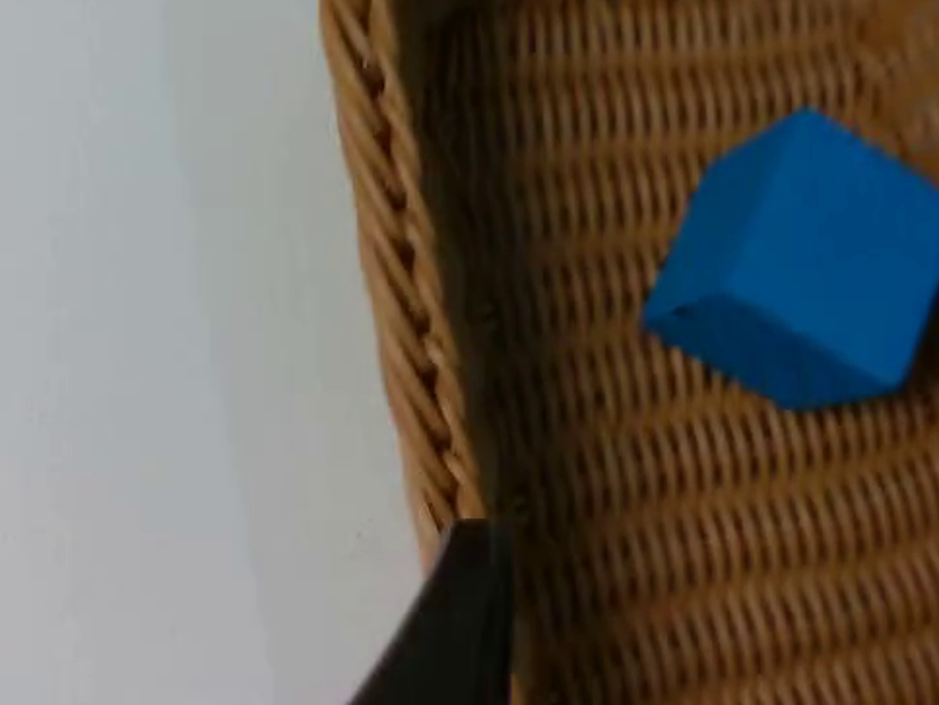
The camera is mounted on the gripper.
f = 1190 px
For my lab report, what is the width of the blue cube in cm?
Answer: approx. 7.2 cm
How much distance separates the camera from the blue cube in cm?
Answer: approx. 28.1 cm
